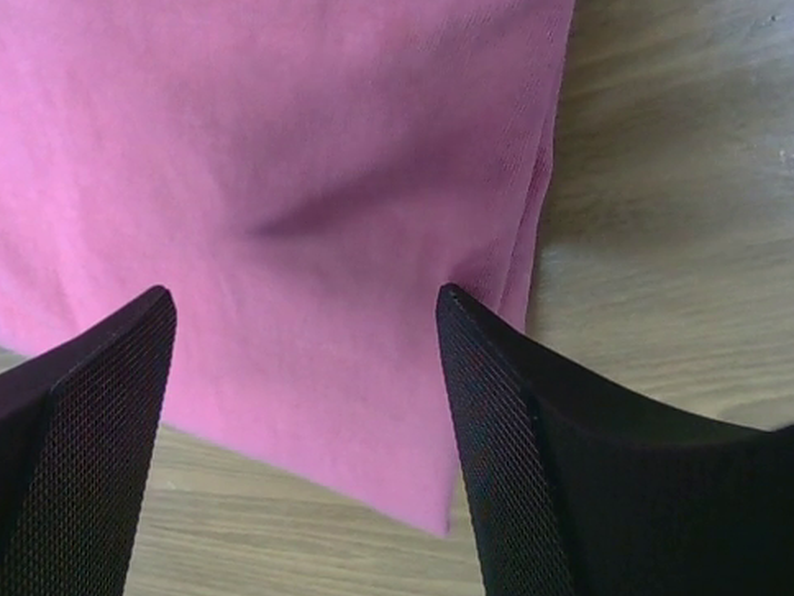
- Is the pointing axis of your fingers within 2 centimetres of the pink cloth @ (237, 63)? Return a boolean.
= False
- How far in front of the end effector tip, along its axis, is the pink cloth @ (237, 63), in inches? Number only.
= 1.3
